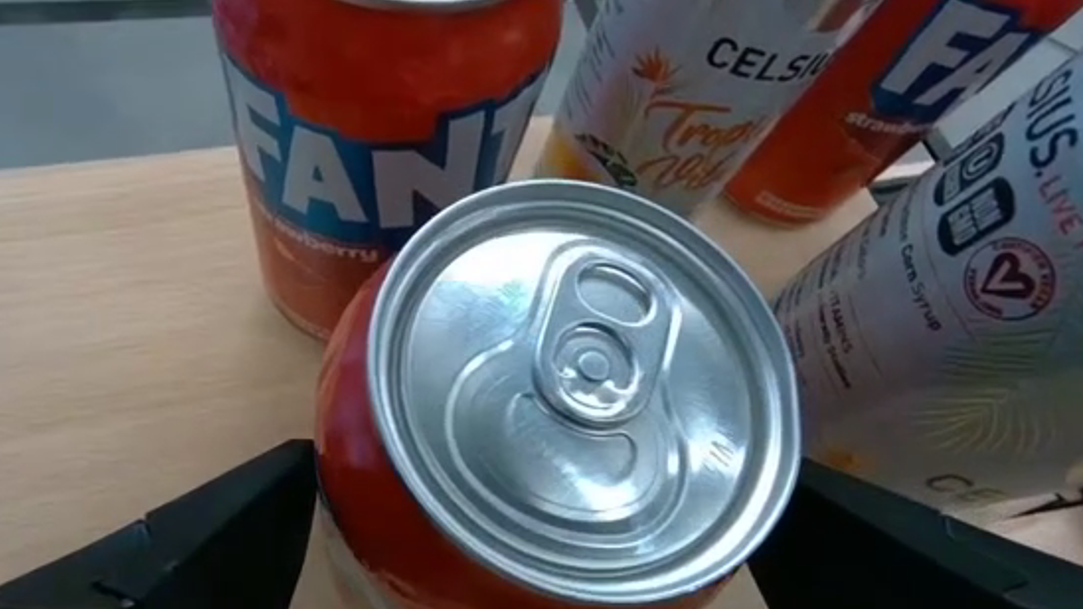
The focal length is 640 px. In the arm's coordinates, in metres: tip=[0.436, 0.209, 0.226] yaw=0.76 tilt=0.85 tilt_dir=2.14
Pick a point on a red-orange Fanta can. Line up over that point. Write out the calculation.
Red-orange Fanta can: at (554, 424)
Going straight down, the gripper lands at: (528, 468)
Gap right in the picture ≈ -0.008 m (measured parallel to the ground, though from here the point appears right of the landing spot)
Gap up in the picture ≈ -0.007 m (measured parallel to the ground, though from here the point appears above the landing spot)
Picture right, in the arm's axes = (cos(yaw), sin(yaw)) = (cos(0.76), sin(0.76)) = (0.725, 0.689)
Picture up, in the arm's axes = (-sin(yaw), cos(yaw)) = (-0.689, 0.725)
Move = gap right × picture right + gap up × picture up = -0.008 × (0.725, 0.689) + (-0.007) × (-0.689, 0.725) = (-0.001, -0.011) m
New position = tip + move = (0.436, 0.209) + (-0.001, -0.011) = (0.435, 0.198) m
Distance to move = √((-0.001)² + (-0.011)²) = 0.011 m
Lined up to begin with (within 0.02 m)? 0.011 < 0.02, so yes
